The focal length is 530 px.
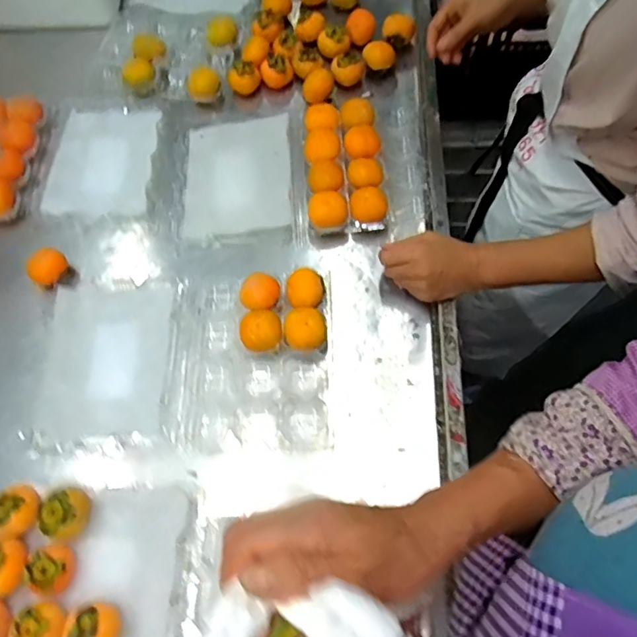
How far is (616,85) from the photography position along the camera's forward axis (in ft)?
1.506

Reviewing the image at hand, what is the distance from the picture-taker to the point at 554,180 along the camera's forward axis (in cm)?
61.5

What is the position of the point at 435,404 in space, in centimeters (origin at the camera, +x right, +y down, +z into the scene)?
(13.4, 9.8, 60.1)

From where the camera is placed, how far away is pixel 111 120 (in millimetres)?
800

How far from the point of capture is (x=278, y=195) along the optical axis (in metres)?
0.714

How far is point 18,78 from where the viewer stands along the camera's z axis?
0.865 metres

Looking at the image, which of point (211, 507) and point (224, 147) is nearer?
point (211, 507)

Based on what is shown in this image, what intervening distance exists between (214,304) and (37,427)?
24.9 centimetres

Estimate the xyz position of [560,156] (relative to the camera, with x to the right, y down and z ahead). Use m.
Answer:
(0.280, -0.187, 0.610)

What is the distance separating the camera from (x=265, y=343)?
24.31 inches

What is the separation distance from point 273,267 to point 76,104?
1.392ft

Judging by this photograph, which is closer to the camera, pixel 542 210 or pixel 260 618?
pixel 260 618

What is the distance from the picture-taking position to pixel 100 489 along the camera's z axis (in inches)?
22.58

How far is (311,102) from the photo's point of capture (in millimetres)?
803

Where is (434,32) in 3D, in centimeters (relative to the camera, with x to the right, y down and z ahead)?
(16.2, -40.0, 73.8)

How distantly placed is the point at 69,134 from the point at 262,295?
422 mm

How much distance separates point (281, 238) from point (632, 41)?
425 millimetres

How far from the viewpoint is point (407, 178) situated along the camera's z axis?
29.04 inches

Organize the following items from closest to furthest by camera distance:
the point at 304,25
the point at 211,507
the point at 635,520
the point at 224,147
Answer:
the point at 635,520 < the point at 211,507 < the point at 224,147 < the point at 304,25

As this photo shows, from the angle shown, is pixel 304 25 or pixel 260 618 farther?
pixel 304 25

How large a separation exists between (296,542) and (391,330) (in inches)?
14.88

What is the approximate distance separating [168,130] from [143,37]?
0.196m

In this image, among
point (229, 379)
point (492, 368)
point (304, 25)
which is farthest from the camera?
point (492, 368)
